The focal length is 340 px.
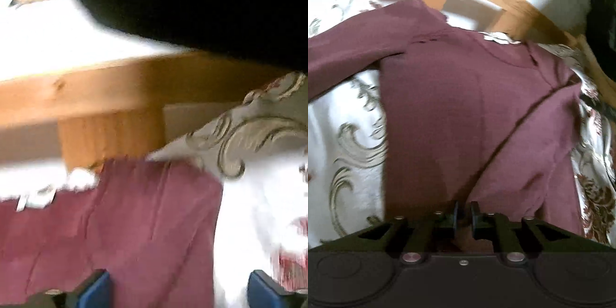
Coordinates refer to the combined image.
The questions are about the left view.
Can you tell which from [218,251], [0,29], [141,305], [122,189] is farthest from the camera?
[0,29]

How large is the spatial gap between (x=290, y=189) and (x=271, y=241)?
0.114ft

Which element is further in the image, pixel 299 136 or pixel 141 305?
pixel 299 136

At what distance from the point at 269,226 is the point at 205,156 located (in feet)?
0.29

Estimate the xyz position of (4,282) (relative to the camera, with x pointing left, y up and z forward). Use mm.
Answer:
(112, -91, 222)

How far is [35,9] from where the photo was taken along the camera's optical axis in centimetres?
38.2

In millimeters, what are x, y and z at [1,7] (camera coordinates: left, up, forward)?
(196, 192, 379)

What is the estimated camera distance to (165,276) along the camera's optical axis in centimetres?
16.9

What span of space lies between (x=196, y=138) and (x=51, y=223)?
0.453 feet

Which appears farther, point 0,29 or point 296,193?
point 0,29

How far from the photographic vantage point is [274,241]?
0.557 ft

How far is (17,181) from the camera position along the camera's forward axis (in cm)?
39.7

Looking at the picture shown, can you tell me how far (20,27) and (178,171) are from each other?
0.974ft

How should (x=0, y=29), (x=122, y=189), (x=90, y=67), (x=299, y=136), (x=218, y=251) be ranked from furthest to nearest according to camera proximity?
(x=0, y=29)
(x=90, y=67)
(x=122, y=189)
(x=299, y=136)
(x=218, y=251)

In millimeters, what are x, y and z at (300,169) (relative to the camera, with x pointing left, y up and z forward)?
(-86, -8, 189)

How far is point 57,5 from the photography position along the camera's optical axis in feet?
1.25

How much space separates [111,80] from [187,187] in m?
0.17

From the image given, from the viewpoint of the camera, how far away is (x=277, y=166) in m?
0.20

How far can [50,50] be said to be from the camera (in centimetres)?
39.4

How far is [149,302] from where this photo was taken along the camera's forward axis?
161mm

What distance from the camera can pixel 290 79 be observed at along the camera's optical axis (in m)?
0.24

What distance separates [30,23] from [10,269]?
0.30 meters

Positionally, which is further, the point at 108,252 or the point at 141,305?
the point at 108,252
